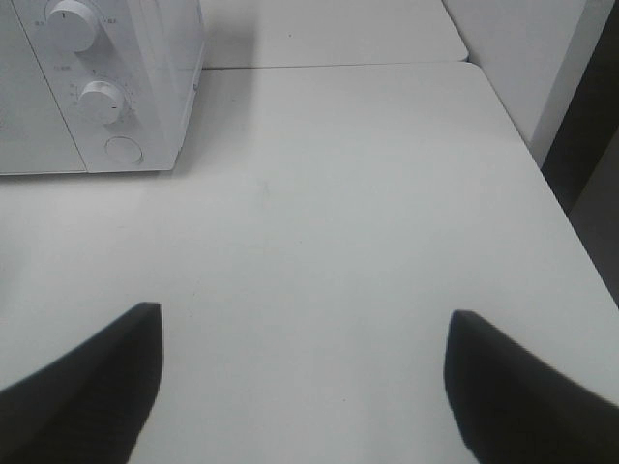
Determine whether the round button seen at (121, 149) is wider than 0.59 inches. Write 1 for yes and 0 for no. 1
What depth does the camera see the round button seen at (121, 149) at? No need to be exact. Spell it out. Twenty inches.
